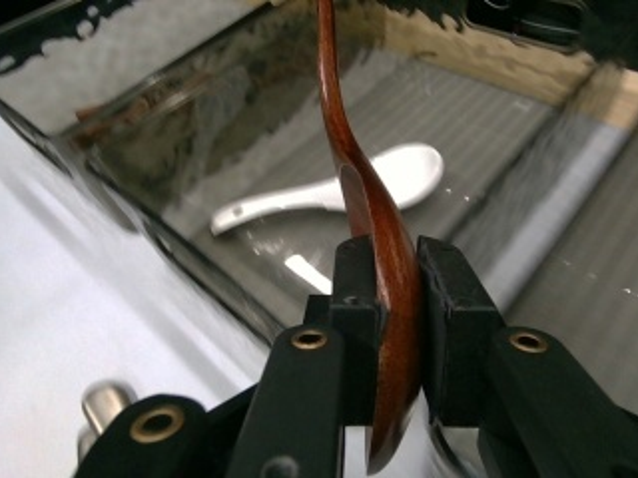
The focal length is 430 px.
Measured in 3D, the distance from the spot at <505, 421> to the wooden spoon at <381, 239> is 0.04 metres.
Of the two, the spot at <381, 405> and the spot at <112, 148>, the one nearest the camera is the spot at <381, 405>.
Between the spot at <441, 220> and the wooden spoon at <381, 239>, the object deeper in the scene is the spot at <441, 220>.
